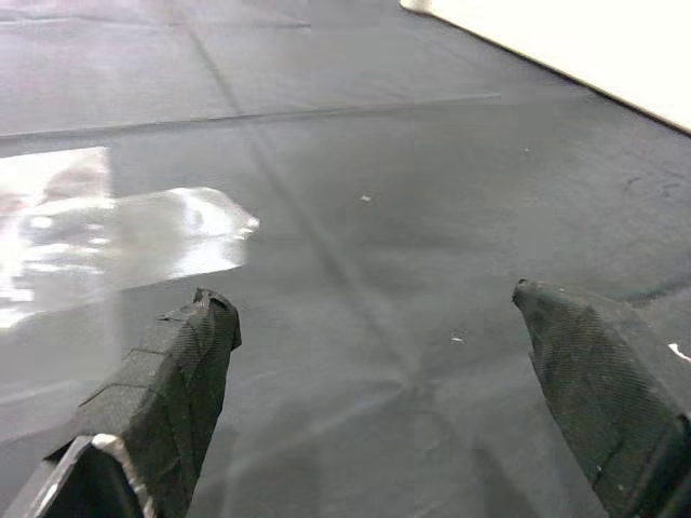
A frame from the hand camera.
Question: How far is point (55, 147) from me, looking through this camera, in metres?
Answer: 0.236 metres

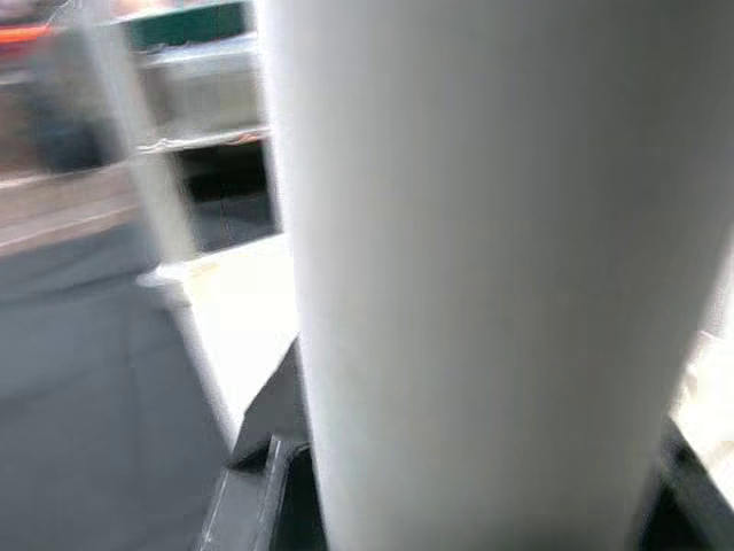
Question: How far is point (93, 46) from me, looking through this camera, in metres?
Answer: 0.397 metres

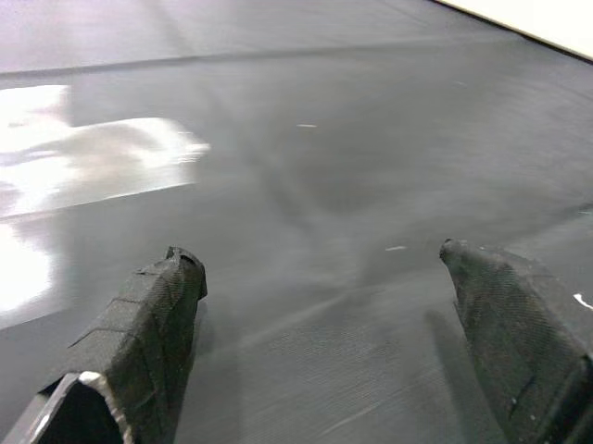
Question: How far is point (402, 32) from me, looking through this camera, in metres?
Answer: 0.349 metres

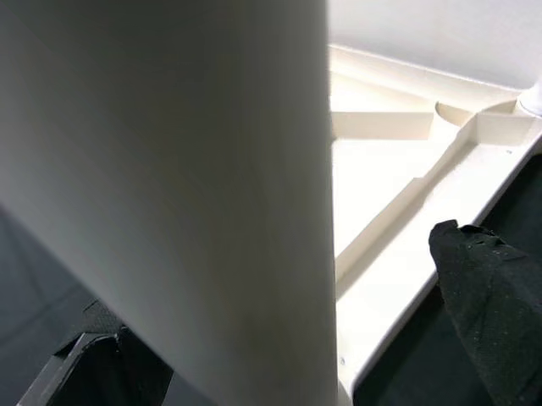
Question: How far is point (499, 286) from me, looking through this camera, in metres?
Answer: 0.071 metres

